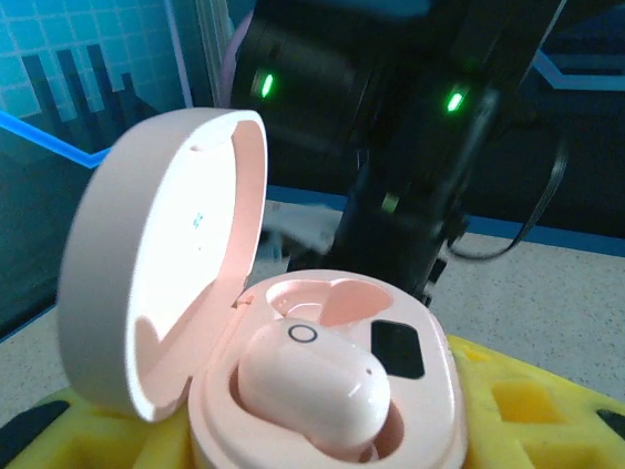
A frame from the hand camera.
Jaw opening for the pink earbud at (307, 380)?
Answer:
Looks like 1.6 centimeters.
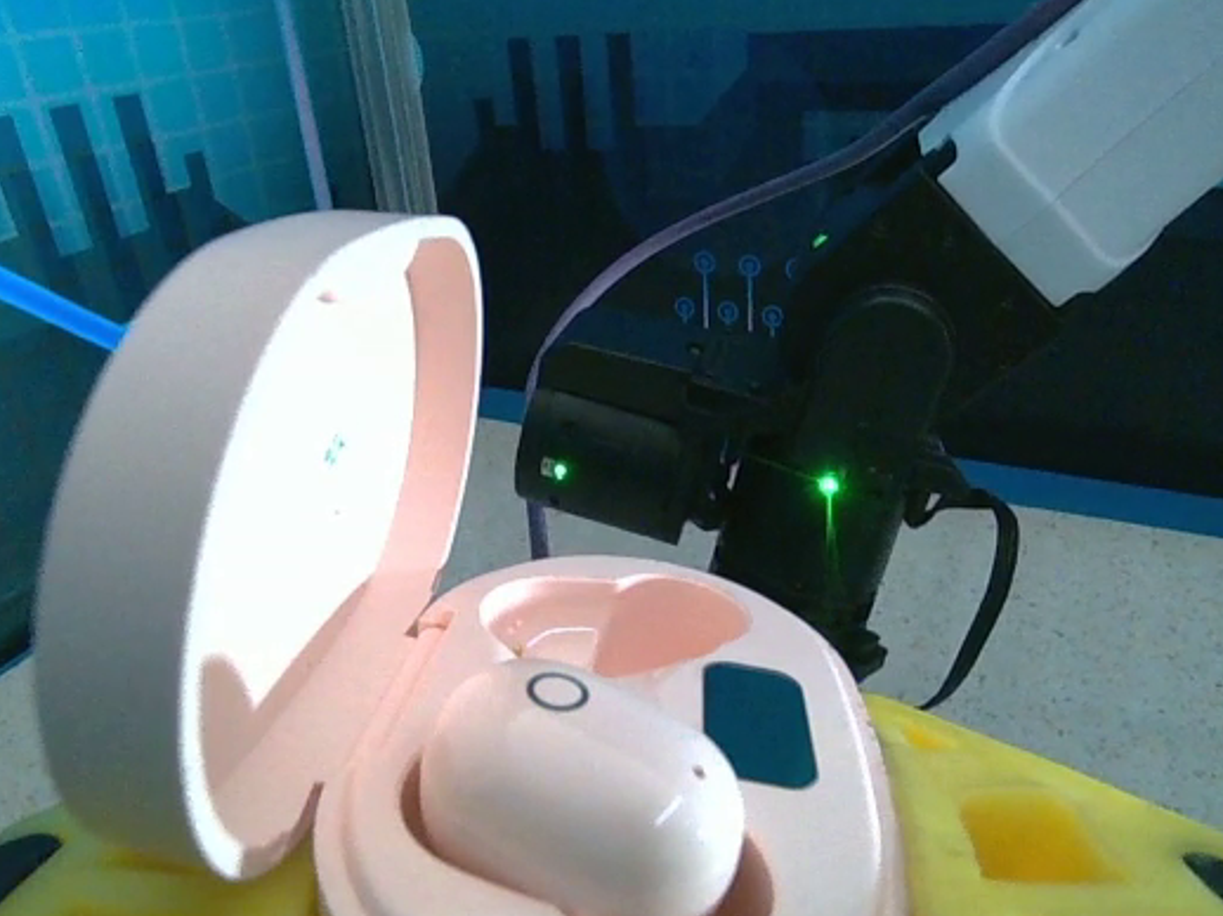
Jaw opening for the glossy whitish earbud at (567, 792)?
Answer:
Looks like 1.6 centimeters.
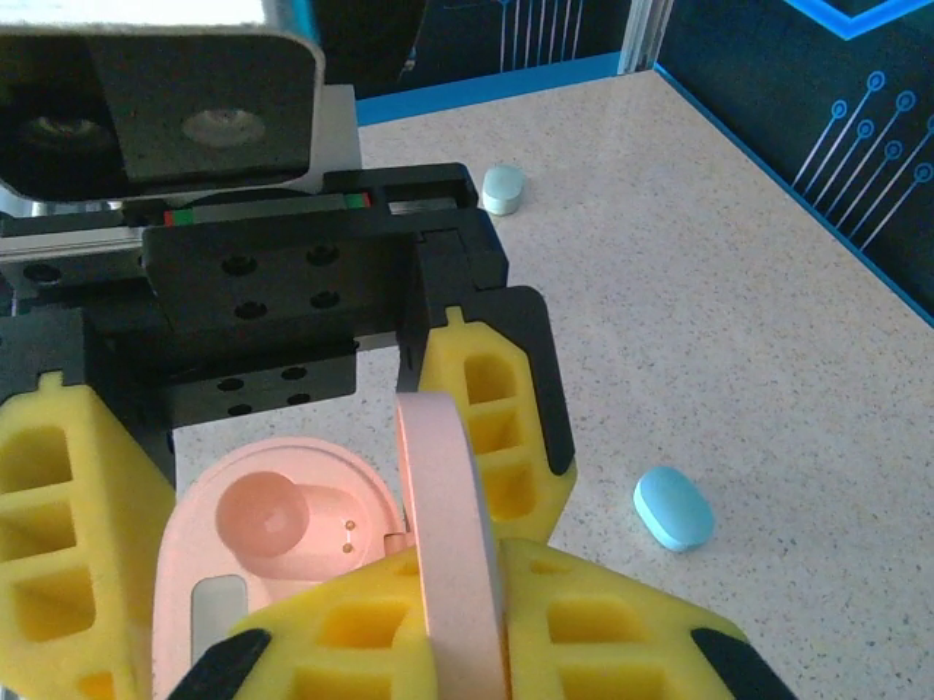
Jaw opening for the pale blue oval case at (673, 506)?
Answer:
Looks like 4.3 centimeters.
